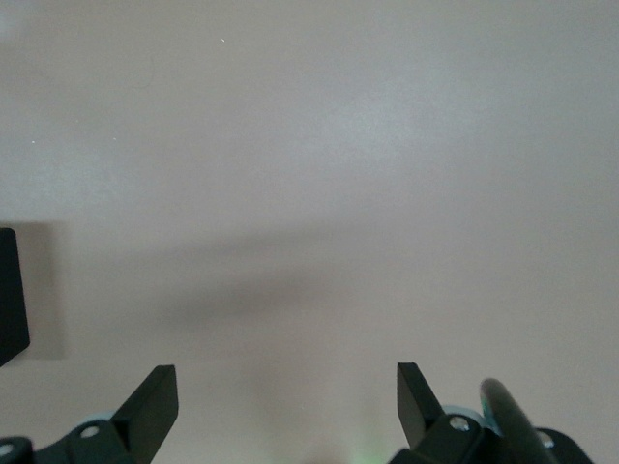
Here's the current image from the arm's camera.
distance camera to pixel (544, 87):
574 mm
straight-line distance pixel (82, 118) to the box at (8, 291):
315 mm
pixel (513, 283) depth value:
626 mm
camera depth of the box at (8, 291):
620 mm
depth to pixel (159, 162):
618 mm
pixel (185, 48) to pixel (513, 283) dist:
659 mm
